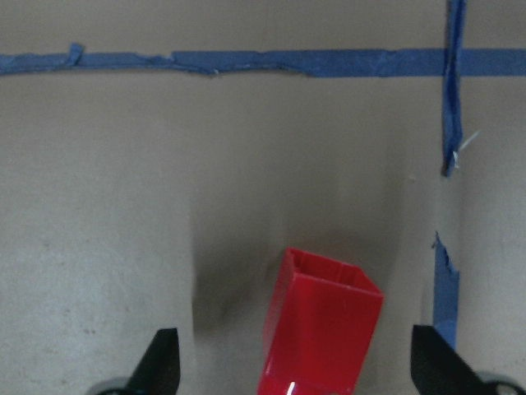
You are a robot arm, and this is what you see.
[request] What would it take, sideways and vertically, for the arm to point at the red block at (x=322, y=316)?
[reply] 0.7 centimetres to the right and 2.4 centimetres up
